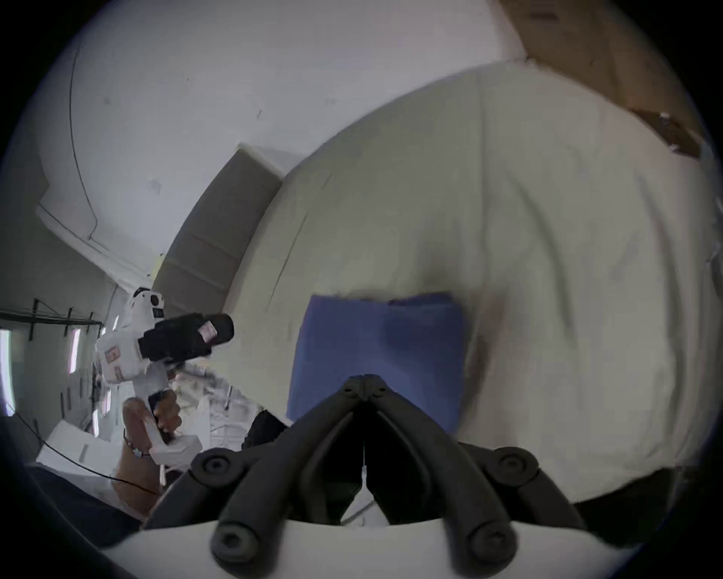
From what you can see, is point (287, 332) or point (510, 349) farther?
point (287, 332)

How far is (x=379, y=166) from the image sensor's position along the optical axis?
0.454 metres

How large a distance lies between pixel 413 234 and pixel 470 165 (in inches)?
6.28

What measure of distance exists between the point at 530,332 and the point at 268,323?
0.497 meters

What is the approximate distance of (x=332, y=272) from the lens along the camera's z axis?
0.387 meters

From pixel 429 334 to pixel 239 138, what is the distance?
144.9 cm

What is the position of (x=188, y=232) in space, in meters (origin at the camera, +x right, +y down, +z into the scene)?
(-0.787, -0.260, 0.746)

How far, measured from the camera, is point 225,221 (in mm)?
892

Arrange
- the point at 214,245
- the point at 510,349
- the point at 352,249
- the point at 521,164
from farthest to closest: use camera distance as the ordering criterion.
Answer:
the point at 214,245, the point at 352,249, the point at 521,164, the point at 510,349

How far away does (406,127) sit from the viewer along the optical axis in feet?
1.560

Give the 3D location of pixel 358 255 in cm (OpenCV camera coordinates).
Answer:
(-0.5, -5.8, 35.9)

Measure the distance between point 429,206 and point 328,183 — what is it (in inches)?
16.41

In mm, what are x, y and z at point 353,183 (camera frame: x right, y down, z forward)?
(-22, -271, 500)

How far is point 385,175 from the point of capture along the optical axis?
41.9cm

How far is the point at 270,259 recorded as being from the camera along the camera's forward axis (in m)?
0.637

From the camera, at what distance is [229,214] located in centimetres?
91.1

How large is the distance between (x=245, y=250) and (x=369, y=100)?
3.088 ft

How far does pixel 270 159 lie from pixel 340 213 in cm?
103.8

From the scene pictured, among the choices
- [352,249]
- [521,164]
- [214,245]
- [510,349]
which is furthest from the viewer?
[214,245]

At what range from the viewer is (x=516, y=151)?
23.3 centimetres

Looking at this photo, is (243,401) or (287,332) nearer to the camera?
(287,332)

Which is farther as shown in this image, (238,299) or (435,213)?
(238,299)

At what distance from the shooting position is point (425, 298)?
0.245m
